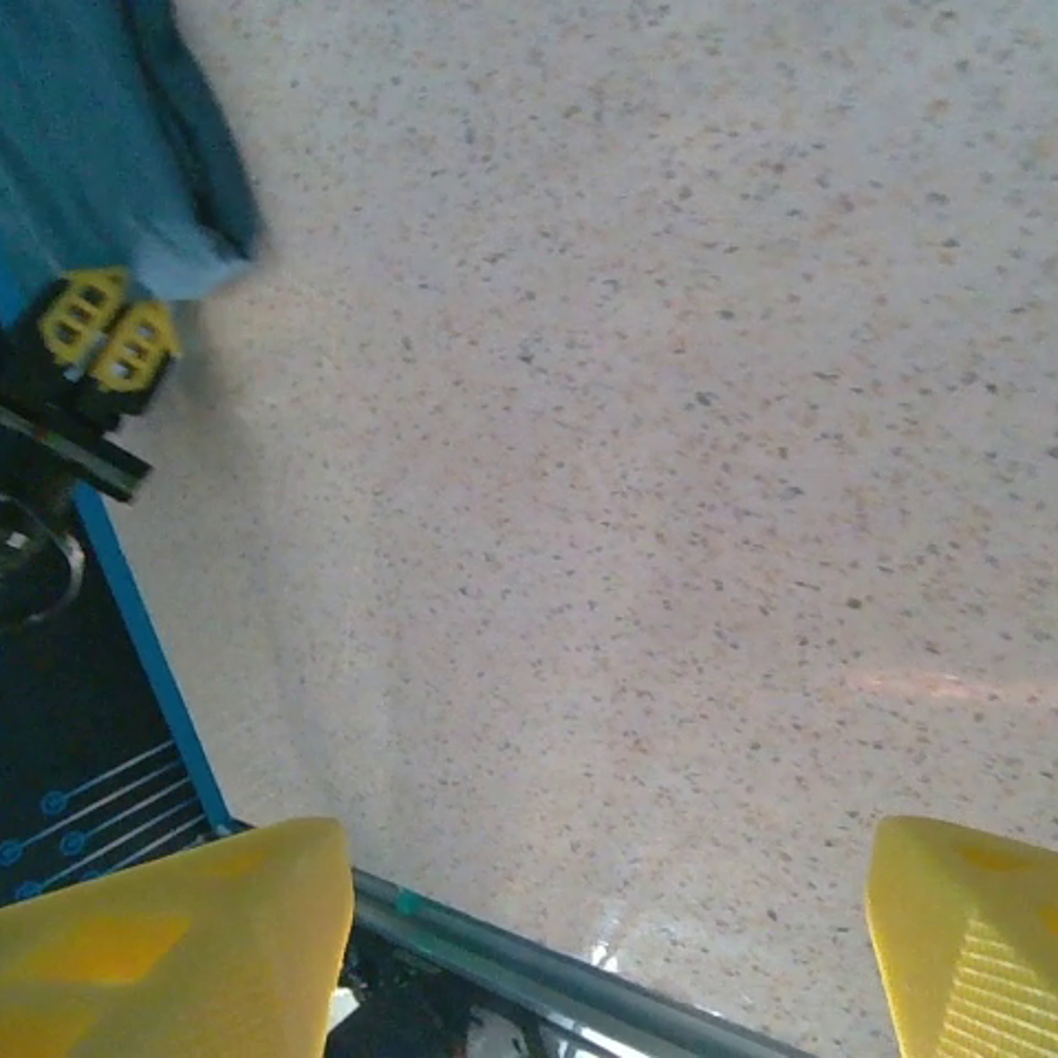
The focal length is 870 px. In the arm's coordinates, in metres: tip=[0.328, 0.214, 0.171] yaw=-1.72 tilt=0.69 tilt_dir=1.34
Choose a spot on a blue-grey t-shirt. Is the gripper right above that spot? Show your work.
Blue-grey t-shirt: pixel (65, 133)
Where the gripper would land: (1026, 473)
Error right in the picture ≈ -0.417 m
Error up in the picture ≈ 0.089 m
Picture right, in the arm's axes = (cos(yaw), sin(yaw)) = (cos(-1.72), sin(-1.72)) = (-0.149, -0.989)
Picture up, in the arm's axes = (-sin(yaw), cos(yaw)) = (0.989, -0.149)
Move = error right × picture right + error up × picture up = -0.417 × (-0.149, -0.989) + 0.089 × (0.989, -0.149) = (0.150, 0.399) m
New position = tip + move = (0.328, 0.214) + (0.150, 0.399) = (0.478, 0.613) m
Distance to move = √(0.150² + 0.399²) = 0.426 m
Lined up (within 0.02 m)? 0.426 ≥ 0.02, so no
